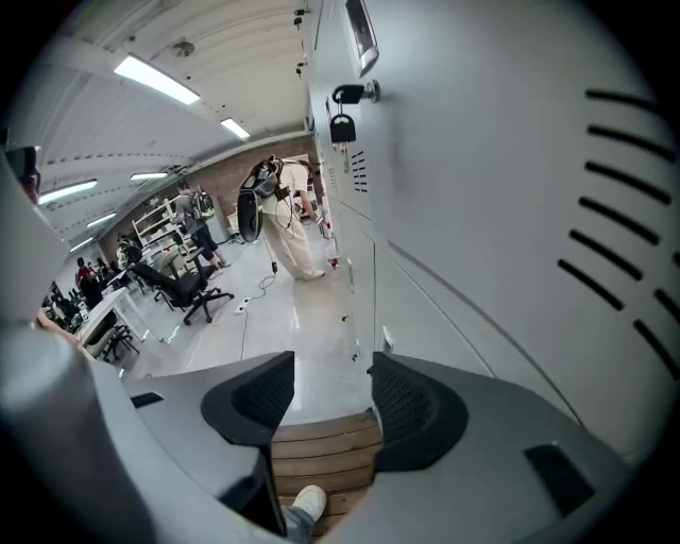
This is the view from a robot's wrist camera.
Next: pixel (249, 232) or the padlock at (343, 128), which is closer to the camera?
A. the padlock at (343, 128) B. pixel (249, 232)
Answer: A
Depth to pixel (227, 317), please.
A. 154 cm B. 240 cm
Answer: A
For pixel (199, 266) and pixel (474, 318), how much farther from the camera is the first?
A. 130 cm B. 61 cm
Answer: A
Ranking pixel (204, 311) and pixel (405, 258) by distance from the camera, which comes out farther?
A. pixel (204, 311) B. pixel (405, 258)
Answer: A
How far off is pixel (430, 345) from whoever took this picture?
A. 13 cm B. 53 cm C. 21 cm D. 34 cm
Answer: A
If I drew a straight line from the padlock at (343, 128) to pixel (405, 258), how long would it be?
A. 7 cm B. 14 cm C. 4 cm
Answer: B
